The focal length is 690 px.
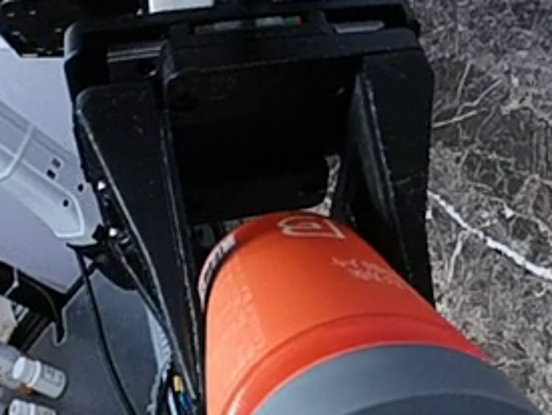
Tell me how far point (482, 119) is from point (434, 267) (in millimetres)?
130

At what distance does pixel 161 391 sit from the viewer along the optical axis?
651 mm

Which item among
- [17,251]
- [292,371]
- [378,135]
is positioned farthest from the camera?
[17,251]

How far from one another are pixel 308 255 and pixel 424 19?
56.4 cm

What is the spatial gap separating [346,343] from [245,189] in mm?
117

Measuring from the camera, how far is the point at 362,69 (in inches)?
6.98

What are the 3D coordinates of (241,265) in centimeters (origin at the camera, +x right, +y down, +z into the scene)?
(-0.7, 1.2, 14.5)

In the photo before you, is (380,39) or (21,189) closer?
(380,39)

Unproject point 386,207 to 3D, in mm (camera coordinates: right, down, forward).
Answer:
(27, 0, 169)

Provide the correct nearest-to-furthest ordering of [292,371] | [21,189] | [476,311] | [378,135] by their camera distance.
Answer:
[292,371] < [378,135] < [476,311] < [21,189]

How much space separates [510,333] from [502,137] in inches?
6.36

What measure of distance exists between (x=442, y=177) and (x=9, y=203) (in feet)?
1.805

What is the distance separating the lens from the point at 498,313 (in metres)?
0.433

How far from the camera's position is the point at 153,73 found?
18.2cm

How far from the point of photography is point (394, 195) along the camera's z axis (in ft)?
0.552

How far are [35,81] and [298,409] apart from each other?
2.408ft

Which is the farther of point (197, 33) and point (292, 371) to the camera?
point (197, 33)

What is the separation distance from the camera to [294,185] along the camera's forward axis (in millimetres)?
212

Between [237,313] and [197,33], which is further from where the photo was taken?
[197,33]

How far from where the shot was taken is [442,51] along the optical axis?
0.602 meters

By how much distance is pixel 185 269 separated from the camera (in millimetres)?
155

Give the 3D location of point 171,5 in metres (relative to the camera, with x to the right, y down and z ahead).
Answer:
(-0.030, -0.056, 0.187)

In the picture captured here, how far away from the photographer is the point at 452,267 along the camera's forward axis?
1.570 feet
